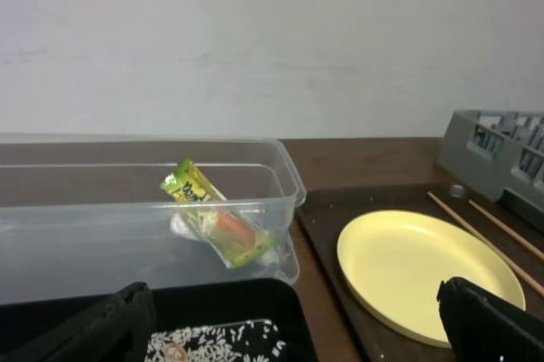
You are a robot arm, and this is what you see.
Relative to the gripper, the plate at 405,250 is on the right.
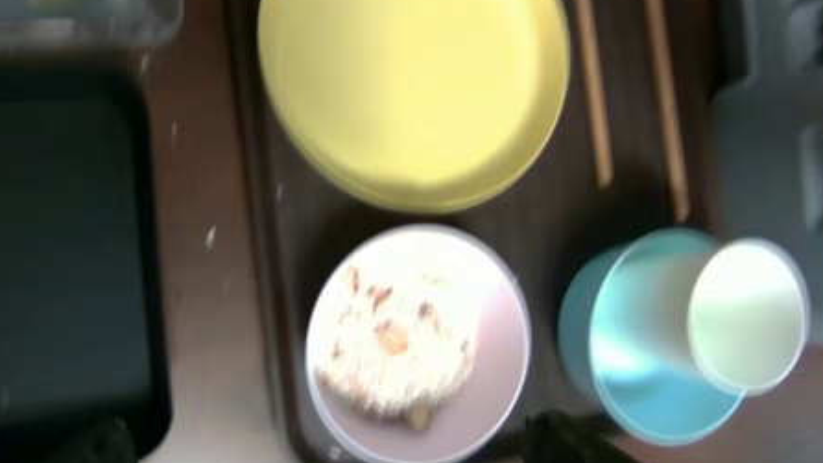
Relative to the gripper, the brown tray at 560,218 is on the right.
